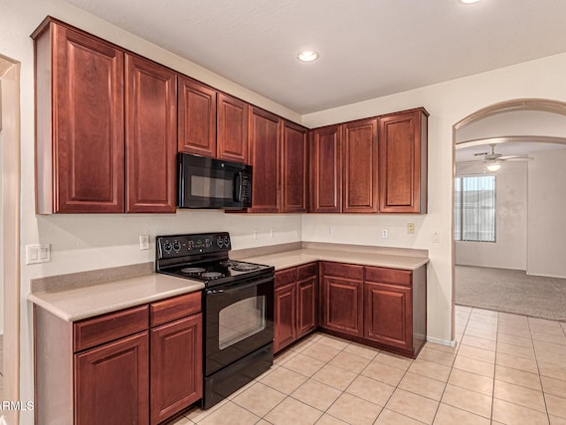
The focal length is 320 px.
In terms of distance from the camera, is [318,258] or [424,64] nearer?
[424,64]

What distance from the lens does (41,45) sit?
189 cm

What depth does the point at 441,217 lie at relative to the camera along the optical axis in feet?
11.0

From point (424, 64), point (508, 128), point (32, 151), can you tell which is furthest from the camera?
point (508, 128)

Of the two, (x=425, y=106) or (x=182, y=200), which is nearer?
(x=182, y=200)

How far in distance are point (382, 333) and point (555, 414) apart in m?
1.32

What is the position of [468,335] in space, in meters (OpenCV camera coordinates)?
(2.11, 1.41, 3.60)

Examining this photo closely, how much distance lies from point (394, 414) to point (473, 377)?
0.97 metres

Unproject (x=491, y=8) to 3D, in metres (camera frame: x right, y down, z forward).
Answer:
(1.39, -1.36, 2.11)

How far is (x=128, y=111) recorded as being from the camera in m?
2.11

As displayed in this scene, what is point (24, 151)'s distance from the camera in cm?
191

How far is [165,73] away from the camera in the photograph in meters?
2.33

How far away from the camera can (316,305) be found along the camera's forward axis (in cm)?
353

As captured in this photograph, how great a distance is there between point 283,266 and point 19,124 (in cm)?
223

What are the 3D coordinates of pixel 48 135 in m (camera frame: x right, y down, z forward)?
(-1.36, -0.44, 1.81)

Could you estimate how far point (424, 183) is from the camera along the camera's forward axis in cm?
333

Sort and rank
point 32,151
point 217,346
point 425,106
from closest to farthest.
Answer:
1. point 32,151
2. point 217,346
3. point 425,106

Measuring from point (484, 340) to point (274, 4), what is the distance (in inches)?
151

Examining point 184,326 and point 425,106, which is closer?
point 184,326

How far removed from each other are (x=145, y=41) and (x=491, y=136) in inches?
207

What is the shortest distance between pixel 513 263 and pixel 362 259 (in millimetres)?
6389

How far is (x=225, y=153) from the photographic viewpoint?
2843 mm

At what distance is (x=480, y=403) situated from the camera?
2.33 meters
